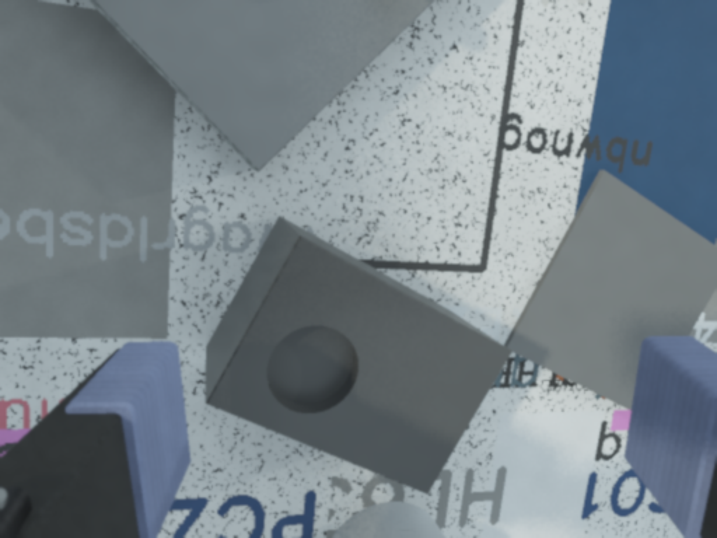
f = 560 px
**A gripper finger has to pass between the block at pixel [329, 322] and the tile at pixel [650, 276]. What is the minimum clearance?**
About 2.4 cm.

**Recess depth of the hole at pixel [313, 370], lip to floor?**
About 0.6 cm.

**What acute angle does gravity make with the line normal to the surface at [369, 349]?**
About 0°.

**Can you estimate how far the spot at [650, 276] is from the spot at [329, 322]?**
About 13.3 cm.

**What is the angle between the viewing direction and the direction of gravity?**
About 19°.

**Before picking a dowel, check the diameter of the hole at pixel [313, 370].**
About 2.3 cm.

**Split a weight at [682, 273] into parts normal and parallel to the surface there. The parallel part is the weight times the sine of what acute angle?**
About 0°.

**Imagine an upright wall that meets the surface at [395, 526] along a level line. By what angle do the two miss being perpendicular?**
About 89°.

